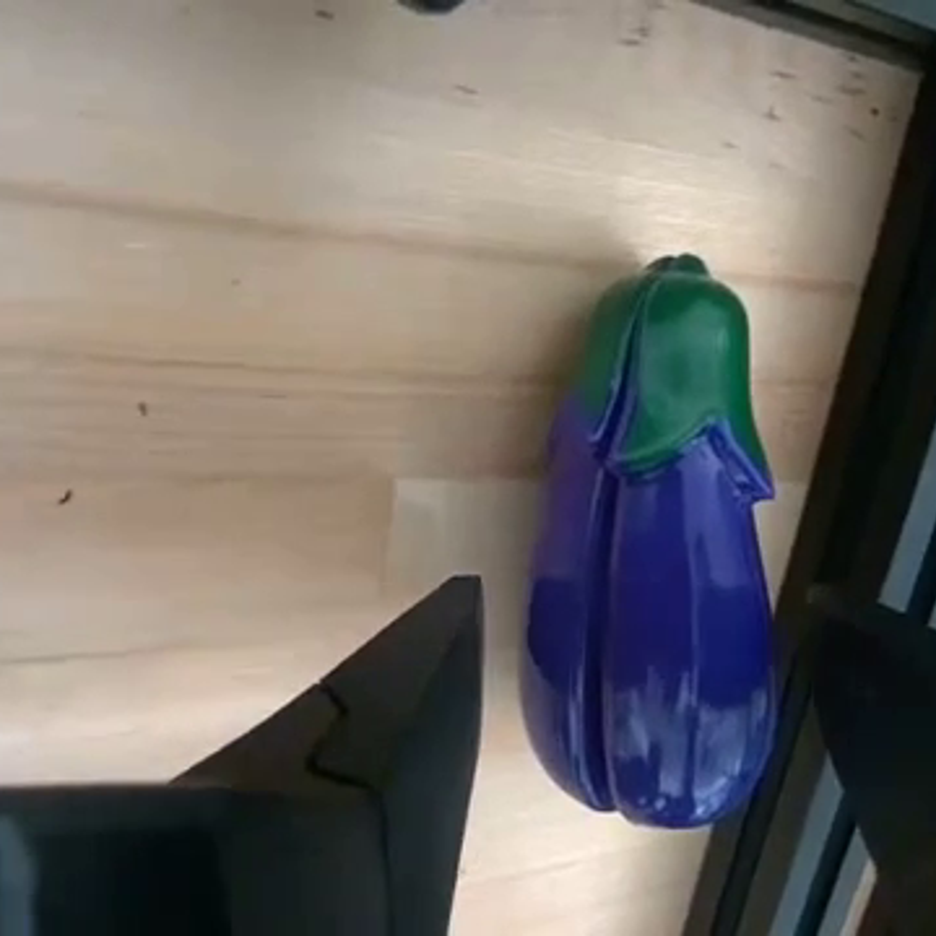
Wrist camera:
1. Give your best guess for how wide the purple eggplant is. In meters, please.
0.029
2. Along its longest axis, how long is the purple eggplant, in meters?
0.072
